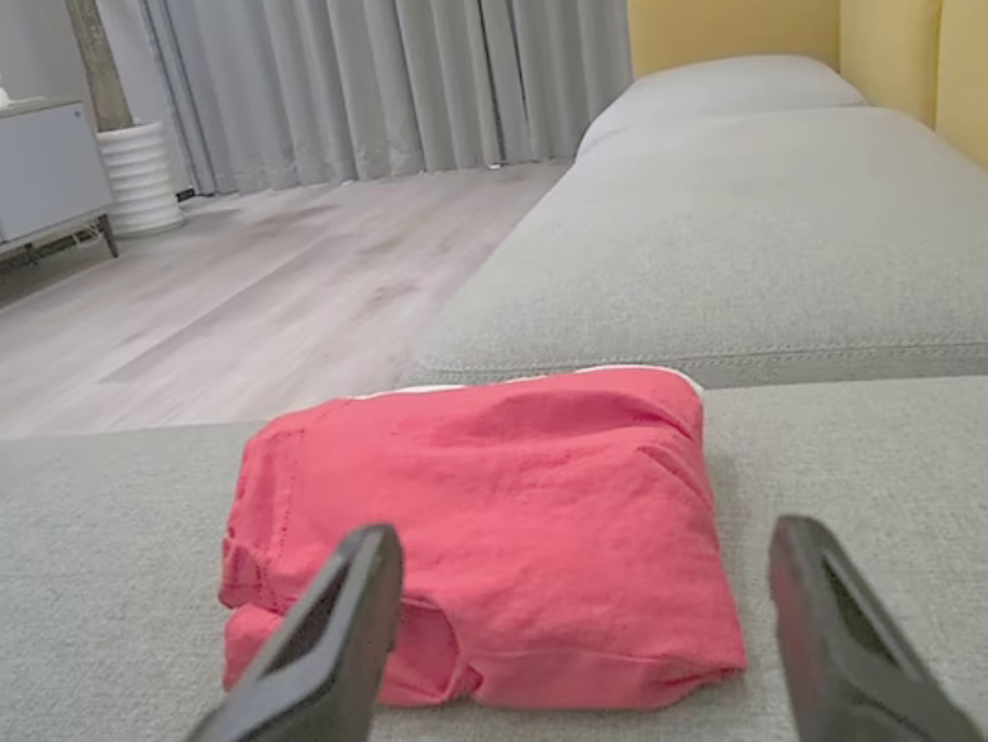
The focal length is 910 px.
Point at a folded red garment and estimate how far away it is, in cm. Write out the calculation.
Location: (498, 533)
Opposite edges: (222, 564), (717, 532)
Size in pixels = sqrt((717 - 222)^2 + (564 - 532)^2) = 496 px
Real size: about 15.1 cm
Distance from the camera = focal length * real size / size in pixels = 910 * 15.1 / 496 = 27.7 cm
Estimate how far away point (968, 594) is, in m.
0.278
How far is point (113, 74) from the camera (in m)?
3.139
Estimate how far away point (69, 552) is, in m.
0.376
